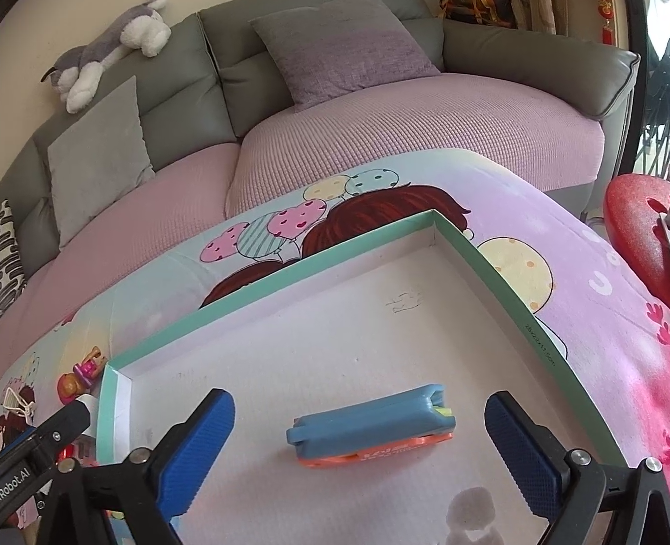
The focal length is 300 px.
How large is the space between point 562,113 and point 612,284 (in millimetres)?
520

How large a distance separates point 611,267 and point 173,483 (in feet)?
0.91

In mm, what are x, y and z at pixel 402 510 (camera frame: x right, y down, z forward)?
(30, 111, 108)

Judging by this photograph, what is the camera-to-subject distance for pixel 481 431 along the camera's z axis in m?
0.12

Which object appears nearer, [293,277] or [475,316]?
[475,316]

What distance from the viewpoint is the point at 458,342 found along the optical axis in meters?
0.16

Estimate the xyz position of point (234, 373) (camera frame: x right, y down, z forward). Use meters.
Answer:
(-0.069, 0.067, 0.189)

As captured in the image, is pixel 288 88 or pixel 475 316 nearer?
pixel 475 316

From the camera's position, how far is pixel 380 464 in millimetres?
127

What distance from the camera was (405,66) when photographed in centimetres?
65.7

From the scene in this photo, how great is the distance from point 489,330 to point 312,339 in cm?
10.9

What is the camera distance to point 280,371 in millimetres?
181

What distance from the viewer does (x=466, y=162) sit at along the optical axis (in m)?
0.30

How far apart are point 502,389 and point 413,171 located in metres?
0.24

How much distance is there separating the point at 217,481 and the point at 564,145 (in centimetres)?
70.3

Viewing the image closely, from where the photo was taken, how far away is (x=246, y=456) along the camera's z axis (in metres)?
0.15

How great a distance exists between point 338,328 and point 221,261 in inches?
6.21

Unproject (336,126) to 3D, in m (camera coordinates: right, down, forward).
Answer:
(-0.001, -0.255, 0.484)

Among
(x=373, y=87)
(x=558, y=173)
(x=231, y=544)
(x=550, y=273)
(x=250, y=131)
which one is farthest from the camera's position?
(x=250, y=131)

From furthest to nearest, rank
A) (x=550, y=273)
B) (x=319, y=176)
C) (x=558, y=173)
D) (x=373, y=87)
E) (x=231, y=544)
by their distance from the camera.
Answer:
(x=373, y=87) > (x=558, y=173) > (x=319, y=176) > (x=550, y=273) > (x=231, y=544)

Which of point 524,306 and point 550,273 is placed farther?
point 550,273

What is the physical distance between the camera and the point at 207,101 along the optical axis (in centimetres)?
76.6

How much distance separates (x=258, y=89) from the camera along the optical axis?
744 millimetres
